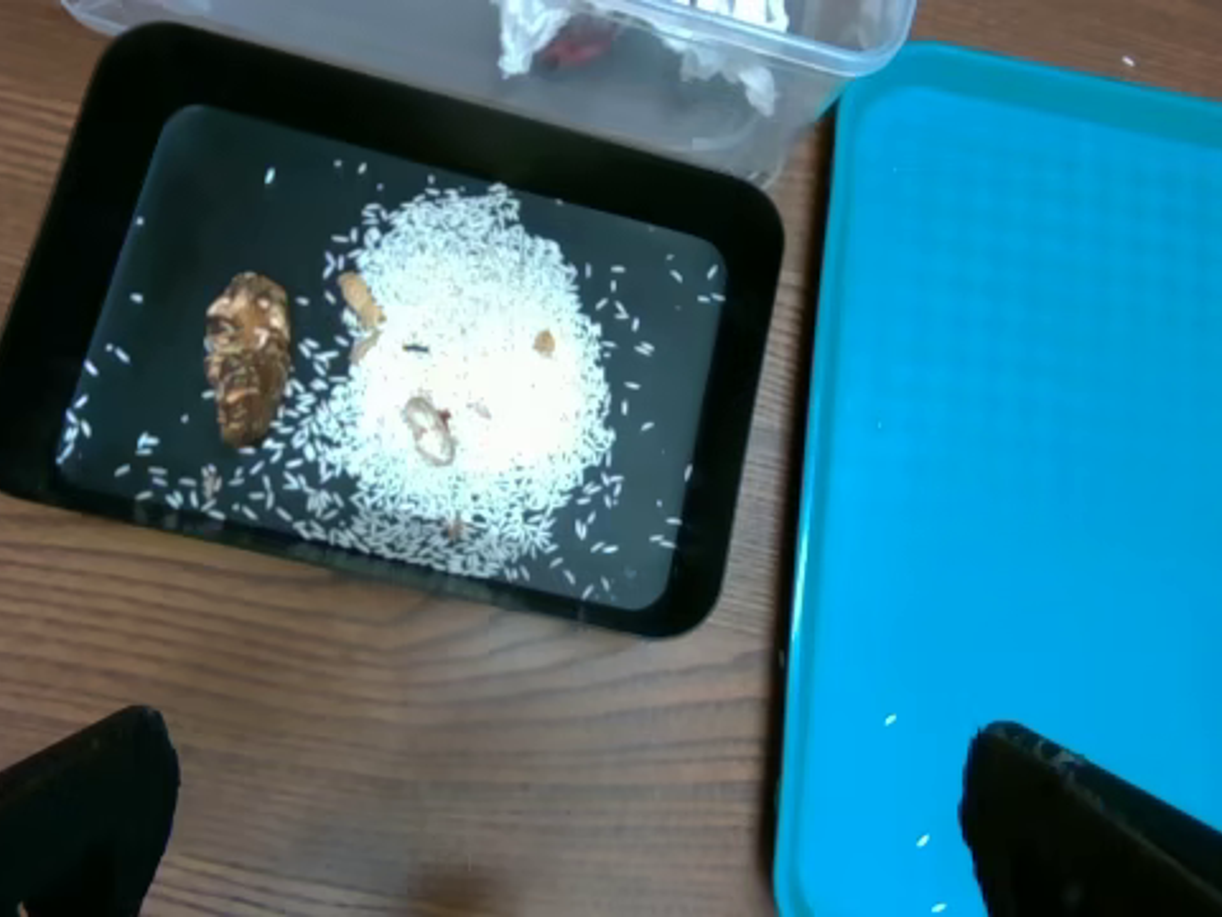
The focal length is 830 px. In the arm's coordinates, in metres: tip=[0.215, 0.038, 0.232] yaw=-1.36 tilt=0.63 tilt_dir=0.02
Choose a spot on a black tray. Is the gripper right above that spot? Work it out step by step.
Black tray: pixel (240, 90)
Where the gripper would land: (487, 643)
Gap right in the image: about -0.106 m
Gap up in the image: about 0.219 m
Image right, in the arm's axes = (cos(yaw), sin(yaw)) = (cos(-1.36), sin(-1.36)) = (0.209, -0.978)
Image up, in the arm's axes = (-sin(yaw), cos(yaw)) = (0.978, 0.209)
Move = gap right * image right + gap up * image up = -0.106 * (0.209, -0.978) + 0.219 * (0.978, 0.209) = (0.192, 0.149) m
Target = tip + move = (0.215, 0.038) + (0.192, 0.149) = (0.407, 0.187) m
Distance to move = sqrt(0.192^2 + 0.149^2) = 0.243 m
Lined up (within 0.02 m)? 0.243 >= 0.02, so no
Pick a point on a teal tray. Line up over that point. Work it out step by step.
Teal tray: pixel (1083, 523)
Where the gripper would land: (487, 643)
Gap right in the image: about 0.266 m
Gap up in the image: about 0.053 m
Image right, in the arm's axes = (cos(yaw), sin(yaw)) = (cos(-1.36), sin(-1.36)) = (0.209, -0.978)
Image up, in the arm's axes = (-sin(yaw), cos(yaw)) = (0.978, 0.209)
Move = gap right * image right + gap up * image up = 0.266 * (0.209, -0.978) + 0.053 * (0.978, 0.209) = (0.107, -0.249) m
Target = tip + move = (0.215, 0.038) + (0.107, -0.249) = (0.322, -0.211) m
Distance to move = sqrt(0.107^2 + (-0.249)^2) = 0.271 m
Already lined up (within 0.02 m)? 0.271 >= 0.02, so no
